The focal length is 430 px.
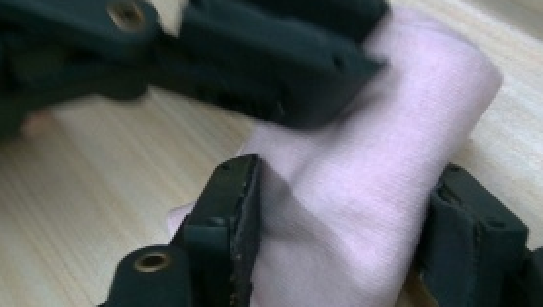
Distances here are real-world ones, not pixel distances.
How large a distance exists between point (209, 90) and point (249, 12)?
0.02 meters

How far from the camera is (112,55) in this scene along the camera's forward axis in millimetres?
74

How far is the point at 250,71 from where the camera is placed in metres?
0.08

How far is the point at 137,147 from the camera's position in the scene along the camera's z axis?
14.7 centimetres

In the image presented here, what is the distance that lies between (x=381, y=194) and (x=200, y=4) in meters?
0.04

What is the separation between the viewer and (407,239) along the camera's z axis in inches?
2.90

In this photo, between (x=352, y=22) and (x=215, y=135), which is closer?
(x=352, y=22)

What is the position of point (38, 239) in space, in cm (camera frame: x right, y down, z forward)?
(-7.9, 2.9, 14.8)

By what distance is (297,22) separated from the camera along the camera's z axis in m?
0.09

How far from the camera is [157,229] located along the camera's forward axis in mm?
134

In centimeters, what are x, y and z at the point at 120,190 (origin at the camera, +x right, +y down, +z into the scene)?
(-5.0, 1.2, 14.3)

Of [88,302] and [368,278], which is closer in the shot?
[368,278]

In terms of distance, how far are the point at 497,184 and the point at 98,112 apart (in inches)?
5.22

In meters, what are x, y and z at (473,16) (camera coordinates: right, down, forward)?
(0.059, -0.040, 0.121)

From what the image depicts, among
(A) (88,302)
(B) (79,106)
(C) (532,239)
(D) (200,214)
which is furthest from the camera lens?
(B) (79,106)

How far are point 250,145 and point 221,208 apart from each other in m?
0.03

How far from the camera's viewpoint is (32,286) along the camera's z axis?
0.14m

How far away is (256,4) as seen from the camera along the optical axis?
8.6cm

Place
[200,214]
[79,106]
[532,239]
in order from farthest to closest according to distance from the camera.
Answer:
[79,106], [532,239], [200,214]

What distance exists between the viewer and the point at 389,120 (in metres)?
0.08

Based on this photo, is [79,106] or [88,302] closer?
[88,302]
